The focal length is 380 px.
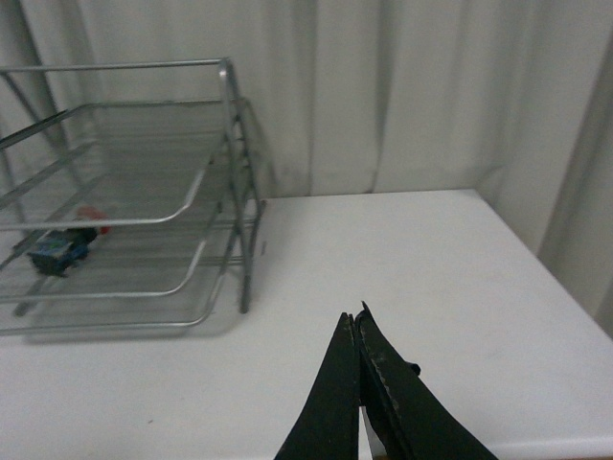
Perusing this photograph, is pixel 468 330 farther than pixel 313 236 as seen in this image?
No

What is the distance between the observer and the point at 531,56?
57.0cm

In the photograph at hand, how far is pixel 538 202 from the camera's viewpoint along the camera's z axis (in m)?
0.625

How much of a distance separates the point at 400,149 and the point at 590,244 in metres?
0.372

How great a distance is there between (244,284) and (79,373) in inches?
7.78

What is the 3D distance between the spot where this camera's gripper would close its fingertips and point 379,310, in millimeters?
373

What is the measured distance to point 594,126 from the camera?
1.991ft

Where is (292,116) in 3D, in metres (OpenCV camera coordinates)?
(-0.023, -0.190, 0.611)

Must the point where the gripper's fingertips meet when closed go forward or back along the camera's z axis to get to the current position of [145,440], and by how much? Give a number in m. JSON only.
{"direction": "forward", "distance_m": 0.231}

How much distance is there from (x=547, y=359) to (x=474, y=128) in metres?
0.395

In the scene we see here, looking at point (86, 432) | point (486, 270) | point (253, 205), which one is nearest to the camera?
point (86, 432)

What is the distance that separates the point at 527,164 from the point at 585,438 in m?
0.434

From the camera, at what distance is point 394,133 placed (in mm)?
631

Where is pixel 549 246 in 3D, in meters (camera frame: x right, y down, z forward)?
(0.466, 0.023, 0.727)

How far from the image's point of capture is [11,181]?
1.507ft

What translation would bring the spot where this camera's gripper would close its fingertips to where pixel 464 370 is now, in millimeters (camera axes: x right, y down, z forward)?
(151, 115, 284)

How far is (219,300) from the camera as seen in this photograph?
47.6cm

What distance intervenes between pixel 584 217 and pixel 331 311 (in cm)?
51.2

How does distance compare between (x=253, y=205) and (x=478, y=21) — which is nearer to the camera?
(x=478, y=21)

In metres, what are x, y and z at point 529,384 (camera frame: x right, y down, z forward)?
(0.216, 0.146, 0.367)

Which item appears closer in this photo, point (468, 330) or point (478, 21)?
point (468, 330)

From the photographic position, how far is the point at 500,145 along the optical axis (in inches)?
25.84

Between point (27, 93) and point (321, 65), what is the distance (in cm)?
43.2

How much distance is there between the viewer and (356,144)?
645 millimetres

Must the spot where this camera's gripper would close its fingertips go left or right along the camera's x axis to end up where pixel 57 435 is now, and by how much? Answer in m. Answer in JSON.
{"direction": "left", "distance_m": 0.231}

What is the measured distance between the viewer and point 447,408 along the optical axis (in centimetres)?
35.0

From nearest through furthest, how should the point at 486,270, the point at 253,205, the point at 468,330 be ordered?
the point at 468,330 → the point at 486,270 → the point at 253,205
